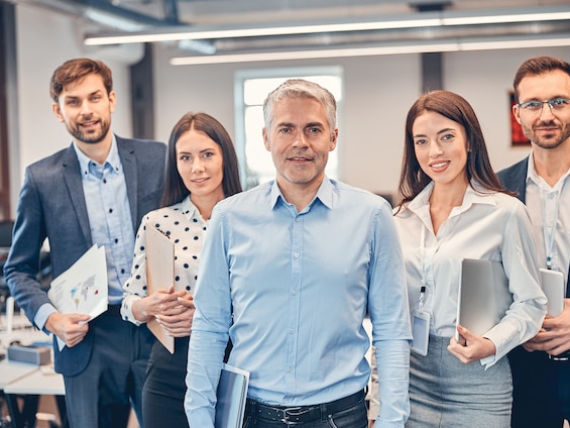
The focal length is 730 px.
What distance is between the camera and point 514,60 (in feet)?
34.4

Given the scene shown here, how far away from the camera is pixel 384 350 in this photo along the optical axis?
185 cm

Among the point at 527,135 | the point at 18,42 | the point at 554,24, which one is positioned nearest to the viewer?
the point at 527,135

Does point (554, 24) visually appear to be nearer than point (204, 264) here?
No

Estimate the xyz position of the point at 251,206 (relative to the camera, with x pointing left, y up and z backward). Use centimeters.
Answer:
(9, 2, -192)

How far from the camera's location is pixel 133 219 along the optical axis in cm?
264

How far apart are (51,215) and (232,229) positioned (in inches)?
39.5

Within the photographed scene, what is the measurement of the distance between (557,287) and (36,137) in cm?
780

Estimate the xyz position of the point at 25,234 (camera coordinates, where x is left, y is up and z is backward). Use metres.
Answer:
(0.94, -0.08, -2.66)

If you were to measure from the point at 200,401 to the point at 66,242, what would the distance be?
3.25 feet

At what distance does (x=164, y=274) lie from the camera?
2.27 metres

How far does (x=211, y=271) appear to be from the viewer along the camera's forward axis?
1.91 metres

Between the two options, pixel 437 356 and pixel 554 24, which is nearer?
pixel 437 356

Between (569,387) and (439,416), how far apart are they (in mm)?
522

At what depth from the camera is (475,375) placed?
6.62 feet

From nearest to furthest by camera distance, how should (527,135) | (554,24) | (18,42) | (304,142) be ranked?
(304,142) < (527,135) < (18,42) < (554,24)

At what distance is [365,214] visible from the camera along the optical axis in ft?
6.16

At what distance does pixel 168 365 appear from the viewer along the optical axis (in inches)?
90.0

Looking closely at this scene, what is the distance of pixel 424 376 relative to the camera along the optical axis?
2.06m

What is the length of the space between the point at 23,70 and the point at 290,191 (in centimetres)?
754

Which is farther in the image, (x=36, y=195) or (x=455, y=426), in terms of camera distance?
(x=36, y=195)

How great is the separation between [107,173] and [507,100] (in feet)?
29.0

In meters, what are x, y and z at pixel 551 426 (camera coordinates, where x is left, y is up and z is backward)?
(-0.84, -0.67, -2.30)
